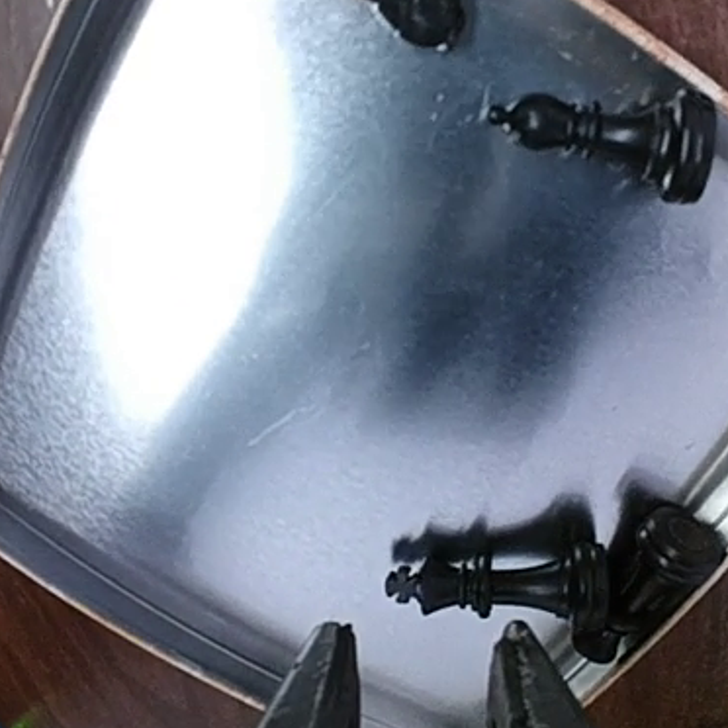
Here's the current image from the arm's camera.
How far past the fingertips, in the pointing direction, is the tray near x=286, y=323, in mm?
52 millimeters
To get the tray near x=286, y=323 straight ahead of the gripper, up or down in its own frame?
Up
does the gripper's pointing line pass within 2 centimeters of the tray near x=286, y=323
No
